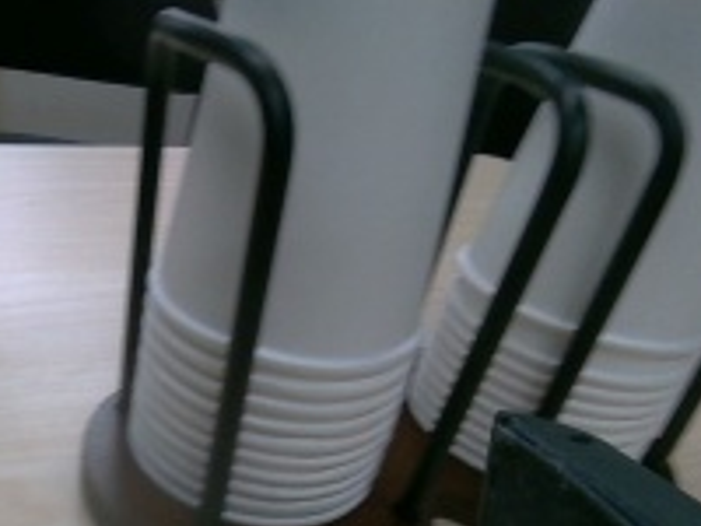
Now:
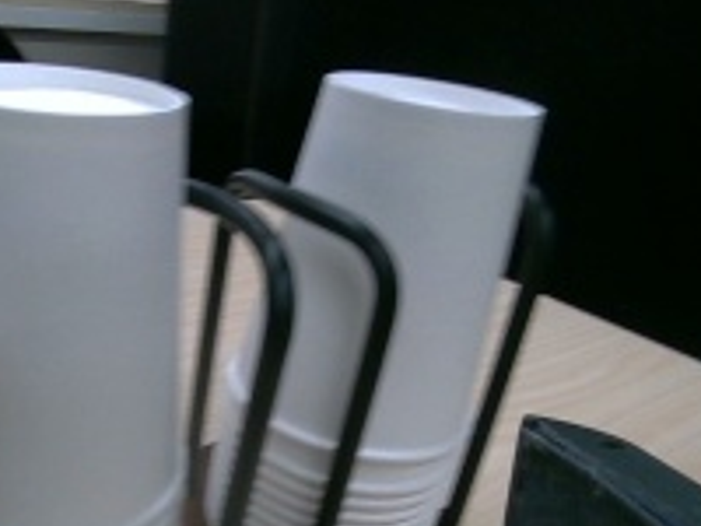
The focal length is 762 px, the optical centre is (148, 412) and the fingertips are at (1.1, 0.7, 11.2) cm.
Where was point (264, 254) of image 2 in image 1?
[559, 101]
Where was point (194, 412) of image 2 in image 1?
[426, 285]
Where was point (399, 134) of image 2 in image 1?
out of view
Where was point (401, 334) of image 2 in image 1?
[670, 213]
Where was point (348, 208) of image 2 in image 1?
[641, 70]
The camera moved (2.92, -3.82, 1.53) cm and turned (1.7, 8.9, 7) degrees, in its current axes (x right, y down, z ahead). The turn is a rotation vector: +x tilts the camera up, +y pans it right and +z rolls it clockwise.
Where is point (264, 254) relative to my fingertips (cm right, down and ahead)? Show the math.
In image 1: (559, 101)
Lens distortion: small
Without the rotation = (559, 101) rotated by (-1.7, -8.9, -7) degrees = (378, 108)
Parallax in y = 108 - 254 = -146 px
Pixels from centre = 108 - 412 = -304 px
Depth = (focal length * move down - pixels from centre * move ahead) / parallax = (762 * (-3.82) - (-304) * 1.53) / (-146) = (-2910.84 - (-465.12)) / (-146) = -2445.72 / (-146) = 16.8 cm
Right of the camera = (x - centre x) * depth / focal length = (264 - 148) * 16.8 / 762 = 2.6 cm
Down from the camera = (y - centre y) * depth / focal length = (254 - 412) * 16.8 / 762 = -3.5 cm
Offset = (right, down, depth) - fingertips = (2.6, -3.5, 16.8) - (1.1, 0.7, 11.2) = (1.5, -4.2, 5.6) cm
Would the fingertips close on that exact spot? no
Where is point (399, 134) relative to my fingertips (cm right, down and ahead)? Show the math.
In image 1: out of view, so can't triangulate
Depth ≈ 17.6 cm
Right of the camera = (x - centre x) * depth / focal length = (399 - 148) * 17.6 / 762 = 5.8 cm
Down from the camera = (y - centre y) * depth / focal length = (134 - 412) * 17.6 / 762 = -6.4 cm
Offset = (right, down, depth) - fingertips = (5.8, -6.4, 17.6) - (1.1, 0.7, 11.2) = (4.7, -7.1, 6.4) cm
Would the fingertips close on that exact spot? no
